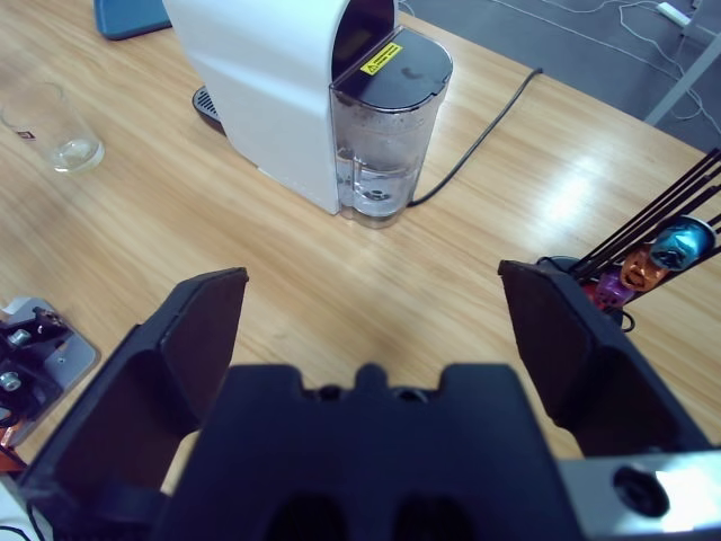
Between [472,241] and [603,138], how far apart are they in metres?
0.280

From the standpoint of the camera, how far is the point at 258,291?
0.369 m

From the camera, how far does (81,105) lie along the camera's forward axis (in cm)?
47.1

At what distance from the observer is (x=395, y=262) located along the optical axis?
39.0cm

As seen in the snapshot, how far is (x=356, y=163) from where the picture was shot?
0.320 m

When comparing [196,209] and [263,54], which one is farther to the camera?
[196,209]

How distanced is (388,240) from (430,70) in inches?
7.09

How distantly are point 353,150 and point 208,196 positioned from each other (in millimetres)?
216

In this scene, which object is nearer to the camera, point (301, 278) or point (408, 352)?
point (408, 352)

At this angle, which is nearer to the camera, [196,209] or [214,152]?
[196,209]

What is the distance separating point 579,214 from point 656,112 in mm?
1357

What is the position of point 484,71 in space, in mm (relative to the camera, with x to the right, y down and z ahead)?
(183, -341, 530)

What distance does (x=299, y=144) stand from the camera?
1.095ft

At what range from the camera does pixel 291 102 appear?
0.948ft

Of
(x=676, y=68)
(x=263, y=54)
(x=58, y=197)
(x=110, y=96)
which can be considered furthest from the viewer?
(x=676, y=68)

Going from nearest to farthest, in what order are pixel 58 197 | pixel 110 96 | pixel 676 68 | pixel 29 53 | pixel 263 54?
pixel 263 54
pixel 58 197
pixel 110 96
pixel 29 53
pixel 676 68

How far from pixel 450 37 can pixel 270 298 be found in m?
0.536

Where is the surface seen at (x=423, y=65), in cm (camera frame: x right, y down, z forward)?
(4.3, -17.9, 27.2)

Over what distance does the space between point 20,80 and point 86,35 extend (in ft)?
0.426

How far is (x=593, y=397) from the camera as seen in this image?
7.7 centimetres

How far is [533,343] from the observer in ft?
0.323

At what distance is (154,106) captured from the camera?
474 mm

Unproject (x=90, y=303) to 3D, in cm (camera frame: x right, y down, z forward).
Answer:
(-29.9, 1.9, 35.5)
